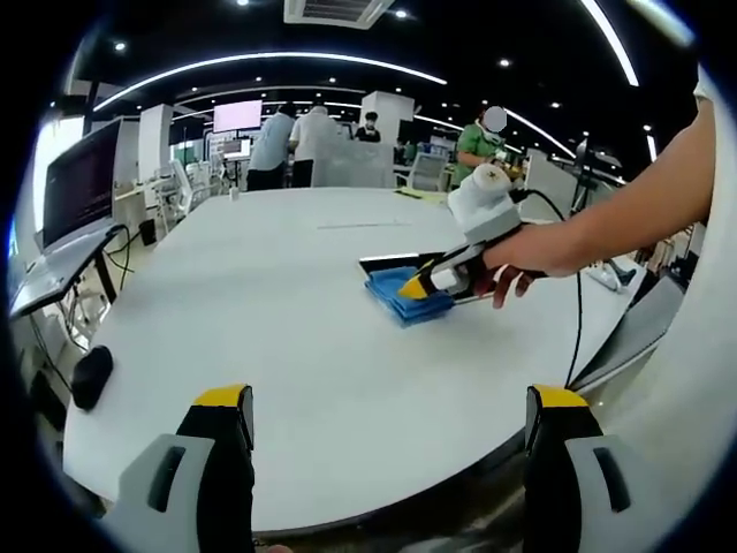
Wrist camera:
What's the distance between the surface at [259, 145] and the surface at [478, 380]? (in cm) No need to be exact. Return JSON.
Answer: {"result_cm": 246}
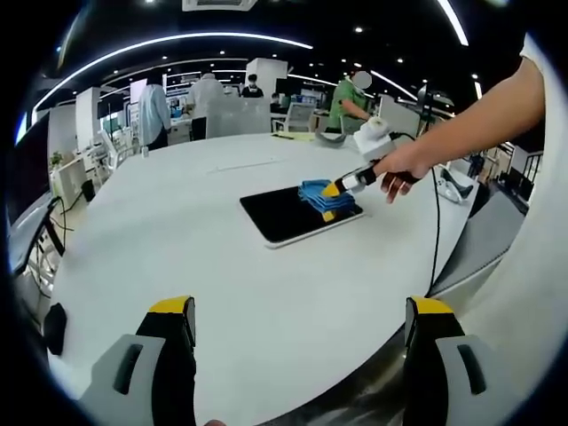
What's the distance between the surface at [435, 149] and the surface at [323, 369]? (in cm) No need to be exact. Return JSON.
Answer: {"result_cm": 35}
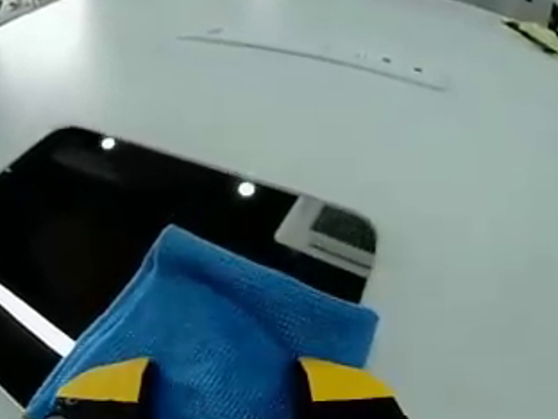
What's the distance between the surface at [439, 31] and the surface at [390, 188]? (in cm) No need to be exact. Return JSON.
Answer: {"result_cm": 41}
